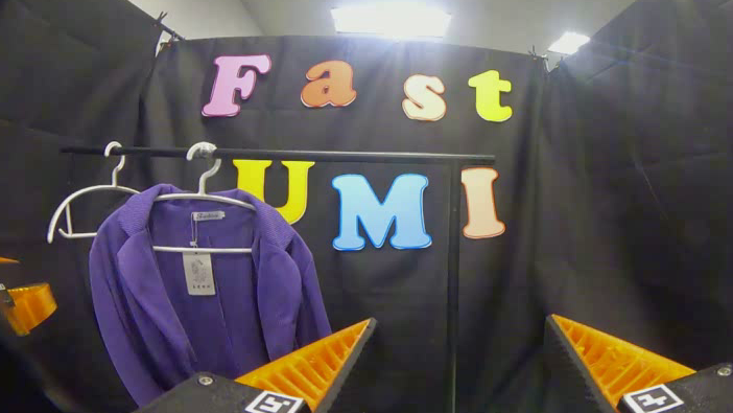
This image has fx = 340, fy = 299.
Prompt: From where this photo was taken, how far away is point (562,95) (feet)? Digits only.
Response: 3.9

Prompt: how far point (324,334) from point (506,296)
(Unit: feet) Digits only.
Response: 3.0

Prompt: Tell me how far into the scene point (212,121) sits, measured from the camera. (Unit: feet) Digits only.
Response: 4.3

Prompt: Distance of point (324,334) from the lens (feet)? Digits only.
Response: 2.0

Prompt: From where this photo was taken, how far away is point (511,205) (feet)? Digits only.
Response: 4.2

